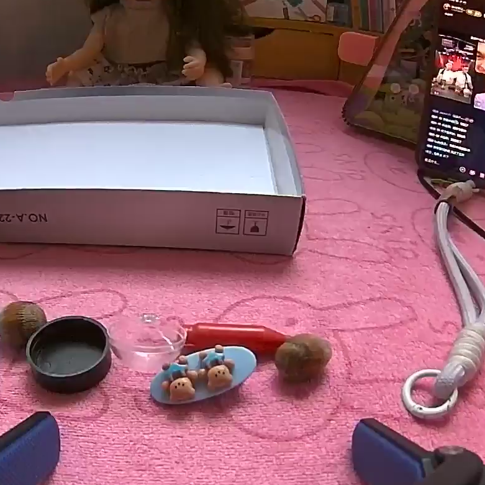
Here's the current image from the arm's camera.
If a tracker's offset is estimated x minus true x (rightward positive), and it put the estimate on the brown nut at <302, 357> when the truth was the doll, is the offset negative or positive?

positive

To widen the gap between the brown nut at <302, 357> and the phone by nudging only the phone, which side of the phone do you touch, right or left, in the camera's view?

left

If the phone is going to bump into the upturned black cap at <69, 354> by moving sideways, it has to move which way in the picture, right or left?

left

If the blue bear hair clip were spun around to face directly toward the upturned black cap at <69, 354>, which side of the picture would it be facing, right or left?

left

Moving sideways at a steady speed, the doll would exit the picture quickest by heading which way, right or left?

left

